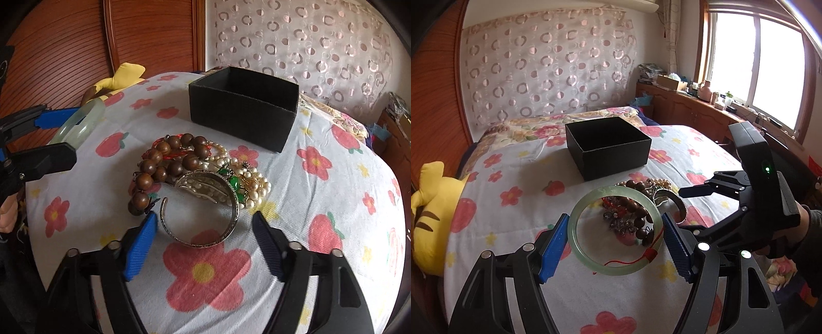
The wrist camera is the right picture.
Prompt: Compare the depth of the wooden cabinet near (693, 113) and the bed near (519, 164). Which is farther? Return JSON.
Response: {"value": "wooden cabinet"}

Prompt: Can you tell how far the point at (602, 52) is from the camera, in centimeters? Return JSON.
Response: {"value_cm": 158.5}

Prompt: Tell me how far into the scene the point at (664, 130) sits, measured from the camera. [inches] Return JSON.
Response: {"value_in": 18.2}

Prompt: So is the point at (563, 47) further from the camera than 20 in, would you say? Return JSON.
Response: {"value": true}

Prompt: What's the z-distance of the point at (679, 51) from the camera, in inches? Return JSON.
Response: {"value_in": 62.4}

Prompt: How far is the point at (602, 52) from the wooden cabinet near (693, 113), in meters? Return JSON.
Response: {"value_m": 1.367}

